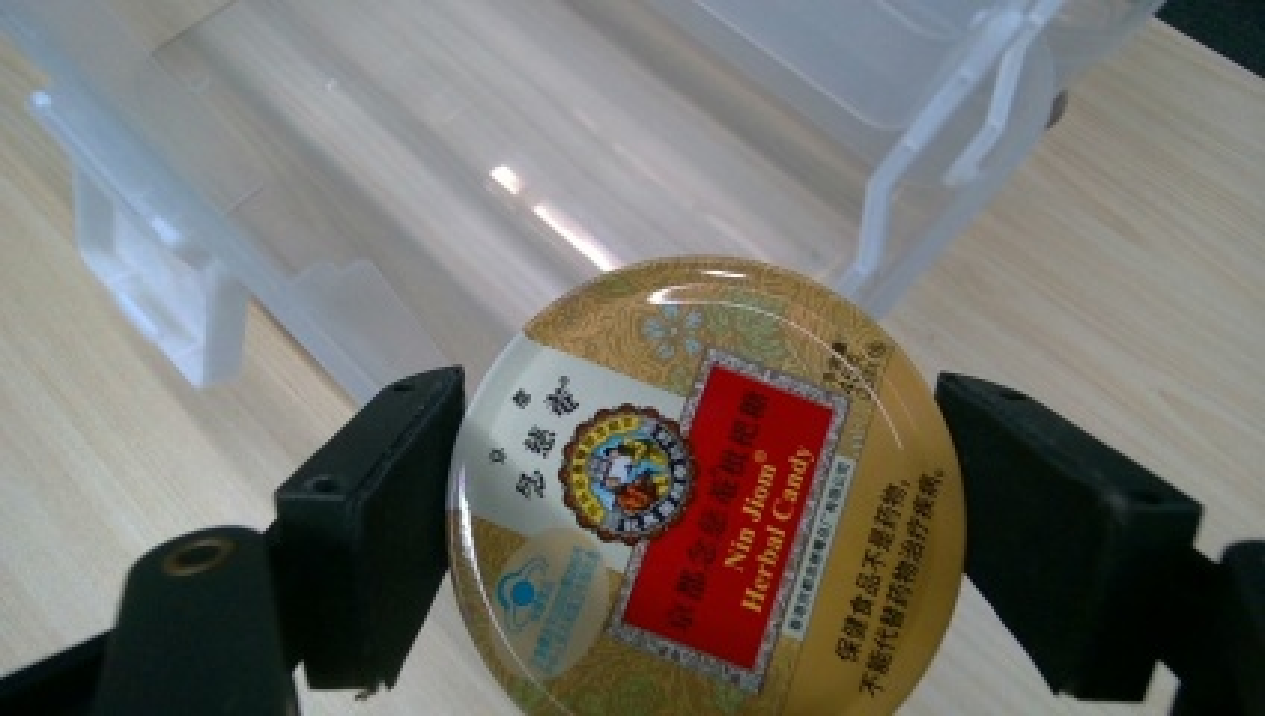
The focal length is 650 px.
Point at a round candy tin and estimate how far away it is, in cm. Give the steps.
Position in the image: (705, 505)
Endpoints: (451, 488), (958, 482)
Size in pixels = sqrt((958 - 451)**2 + (488 - 482)**2) = 507 px
Physical size ~ 5.8 cm
Depth = focal length * physical size / size in pixels = 650 * 5.8 / 507 = 7.4 cm
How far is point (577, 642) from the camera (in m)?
0.070
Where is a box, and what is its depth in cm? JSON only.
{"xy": [380, 165], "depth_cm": 27.5}
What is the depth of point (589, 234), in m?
0.266
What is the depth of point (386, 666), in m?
0.069
